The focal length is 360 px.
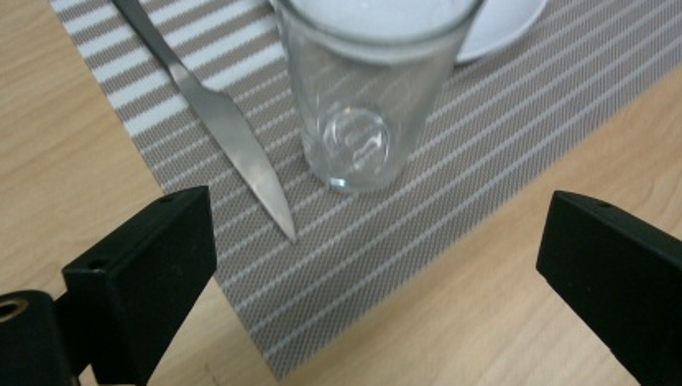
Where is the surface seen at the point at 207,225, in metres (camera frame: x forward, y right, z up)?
(0.091, -0.034, -0.008)

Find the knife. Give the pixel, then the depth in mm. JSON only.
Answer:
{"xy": [217, 119], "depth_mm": 202}

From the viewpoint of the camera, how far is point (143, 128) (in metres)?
0.20

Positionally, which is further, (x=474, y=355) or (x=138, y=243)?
(x=474, y=355)

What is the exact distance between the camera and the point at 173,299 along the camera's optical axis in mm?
76

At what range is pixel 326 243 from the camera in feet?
0.59

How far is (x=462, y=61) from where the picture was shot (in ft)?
0.73

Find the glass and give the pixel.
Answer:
(368,86)

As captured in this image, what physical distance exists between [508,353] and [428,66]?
0.14 meters

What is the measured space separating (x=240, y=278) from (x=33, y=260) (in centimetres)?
10.3

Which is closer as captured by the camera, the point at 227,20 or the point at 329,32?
the point at 329,32

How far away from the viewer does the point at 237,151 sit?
0.639ft

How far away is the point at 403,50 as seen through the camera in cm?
9.1

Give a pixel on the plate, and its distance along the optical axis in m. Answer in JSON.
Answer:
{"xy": [503, 27], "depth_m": 0.216}

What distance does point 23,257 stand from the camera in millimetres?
177

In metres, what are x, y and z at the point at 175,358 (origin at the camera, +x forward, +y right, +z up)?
(0.161, -0.075, -0.075)

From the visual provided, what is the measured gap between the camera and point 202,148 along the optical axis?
0.653 feet

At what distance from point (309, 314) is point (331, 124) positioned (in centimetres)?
9.3

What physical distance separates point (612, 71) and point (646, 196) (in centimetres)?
8.4
